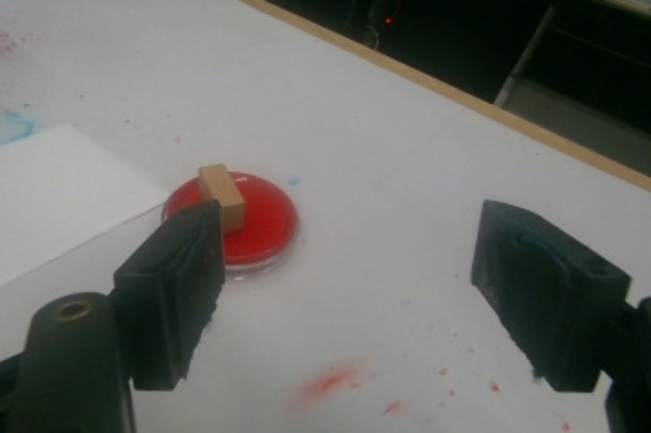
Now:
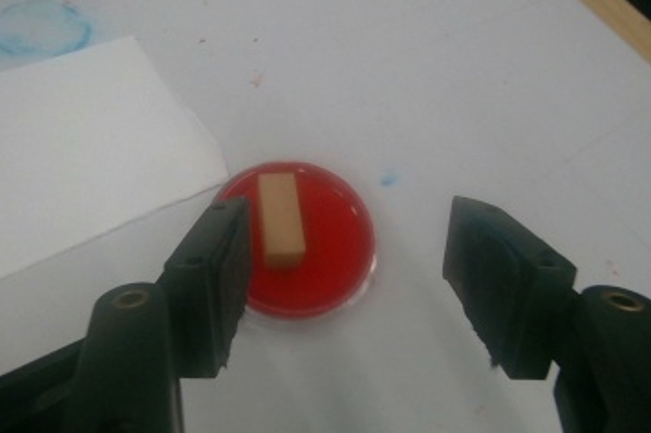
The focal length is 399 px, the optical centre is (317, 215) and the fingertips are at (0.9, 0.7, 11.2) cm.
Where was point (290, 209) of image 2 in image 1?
[228, 183]
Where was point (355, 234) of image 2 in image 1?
[281, 211]
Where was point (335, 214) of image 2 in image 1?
[263, 199]
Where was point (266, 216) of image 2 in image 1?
[211, 189]
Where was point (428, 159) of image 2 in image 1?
[319, 166]
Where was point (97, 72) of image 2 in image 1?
[45, 149]
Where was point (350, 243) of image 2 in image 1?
[278, 215]
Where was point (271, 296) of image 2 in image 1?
[228, 250]
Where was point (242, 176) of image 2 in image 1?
[184, 185]
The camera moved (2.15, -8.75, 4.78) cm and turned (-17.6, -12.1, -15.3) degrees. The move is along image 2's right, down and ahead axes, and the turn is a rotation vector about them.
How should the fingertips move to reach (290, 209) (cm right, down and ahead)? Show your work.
Same point in image 1: (228, 183)
Lens distortion: small
Corrected for the turn = (228, 183) rotated by (17.6, 12.1, 15.3) degrees = (339, 43)
Parallax in y = 43 - 209 = -166 px
Pixels from centre = 43 - 215 = -172 px
Depth = (focal length * move down - pixels from centre * move ahead) / parallax = (399 * (-8.75) - (-172) * 4.78) / (-166) = (-3491.25 - (-822.16)) / (-166) = -2669.09 / (-166) = 16.1 cm
Right of the camera = (x - centre x) * depth / focal length = (290 - 317) * 16.1 / 399 = -1.1 cm
Down from the camera = (y - centre y) * depth / focal length = (209 - 215) * 16.1 / 399 = -0.2 cm
From the fingertips = (right, down, depth) - fingertips = (-1.1, -0.2, 16.1) - (0.9, 0.7, 11.2) = (-2.0, -0.9, 4.9) cm
If I closed now, would that point be between the fingertips? no
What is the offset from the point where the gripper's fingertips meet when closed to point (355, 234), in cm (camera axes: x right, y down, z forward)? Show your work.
Same point in image 1: (281, 211)
Lens distortion: small
Corrected for the turn = (281, 211) rotated by (17.6, 12.1, 15.3) degrees = (385, 86)
Parallax in y = 86 - 234 = -148 px
Pixels from centre = 86 - 215 = -129 px
Depth = (focal length * move down - pixels from centre * move ahead) / parallax = (399 * (-8.75) - (-129) * 4.78) / (-148) = (-3491.25 - (-616.62)) / (-148) = -2874.63 / (-148) = 19.4 cm
Right of the camera = (x - centre x) * depth / focal length = (355 - 317) * 19.4 / 399 = 1.8 cm
Down from the camera = (y - centre y) * depth / focal length = (234 - 215) * 19.4 / 399 = 0.9 cm
From the fingertips = (right, down, depth) - fingertips = (1.8, 0.9, 19.4) - (0.9, 0.7, 11.2) = (0.9, 0.2, 8.2) cm
If I closed now, would that point be between the fingertips? no
